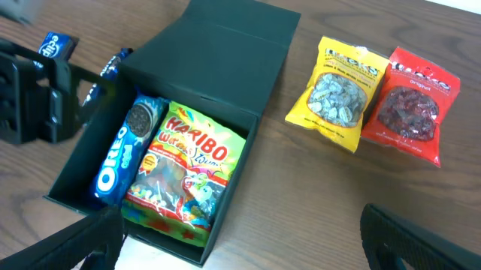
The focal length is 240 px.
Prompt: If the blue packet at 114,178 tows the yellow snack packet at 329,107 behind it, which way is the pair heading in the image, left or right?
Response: left

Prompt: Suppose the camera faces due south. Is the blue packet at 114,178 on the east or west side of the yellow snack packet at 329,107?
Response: east

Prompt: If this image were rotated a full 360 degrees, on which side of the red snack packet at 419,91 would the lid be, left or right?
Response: left

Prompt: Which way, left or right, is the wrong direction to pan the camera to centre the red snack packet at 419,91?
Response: left

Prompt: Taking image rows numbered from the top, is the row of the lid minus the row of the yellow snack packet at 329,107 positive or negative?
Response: negative

